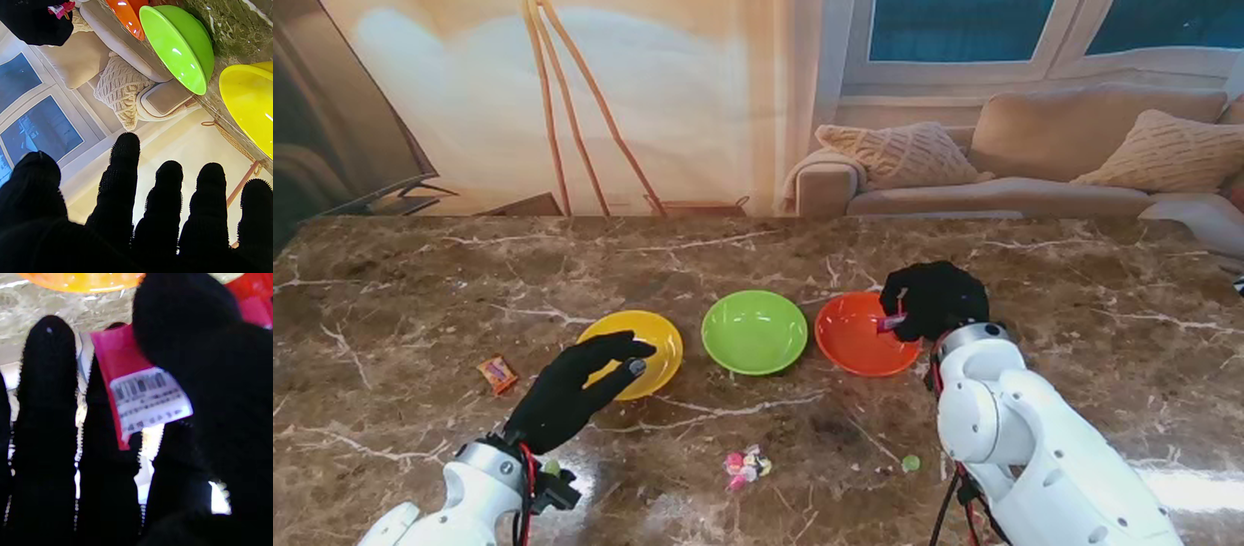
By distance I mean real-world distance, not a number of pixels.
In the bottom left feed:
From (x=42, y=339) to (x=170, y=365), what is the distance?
0.05 m

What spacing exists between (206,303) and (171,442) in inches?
2.19

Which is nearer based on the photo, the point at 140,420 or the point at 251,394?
the point at 251,394

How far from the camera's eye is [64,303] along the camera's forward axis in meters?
0.30

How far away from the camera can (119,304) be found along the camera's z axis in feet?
1.16

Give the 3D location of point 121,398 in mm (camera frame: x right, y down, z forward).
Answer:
(-5, -4, 85)

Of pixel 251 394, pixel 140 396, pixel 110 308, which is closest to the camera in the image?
pixel 251 394

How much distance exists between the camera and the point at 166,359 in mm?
73

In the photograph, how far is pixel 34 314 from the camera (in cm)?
30.7

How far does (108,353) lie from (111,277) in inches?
5.07

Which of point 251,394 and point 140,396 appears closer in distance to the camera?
point 251,394

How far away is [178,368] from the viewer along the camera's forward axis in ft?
0.23

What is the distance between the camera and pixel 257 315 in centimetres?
8.3

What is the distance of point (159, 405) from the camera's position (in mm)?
87

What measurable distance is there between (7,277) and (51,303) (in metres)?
0.07

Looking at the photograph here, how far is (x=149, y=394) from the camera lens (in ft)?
0.28

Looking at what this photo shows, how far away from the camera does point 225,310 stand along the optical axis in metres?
0.07

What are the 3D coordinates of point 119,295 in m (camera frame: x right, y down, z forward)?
(-0.022, -0.139, 0.326)

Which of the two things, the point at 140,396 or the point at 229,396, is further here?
the point at 140,396

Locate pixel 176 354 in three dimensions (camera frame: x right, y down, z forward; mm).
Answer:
(10, -14, 70)

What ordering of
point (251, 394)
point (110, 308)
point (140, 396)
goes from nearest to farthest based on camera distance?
1. point (251, 394)
2. point (140, 396)
3. point (110, 308)

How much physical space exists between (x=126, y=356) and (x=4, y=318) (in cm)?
27.5

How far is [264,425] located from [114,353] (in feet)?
0.16
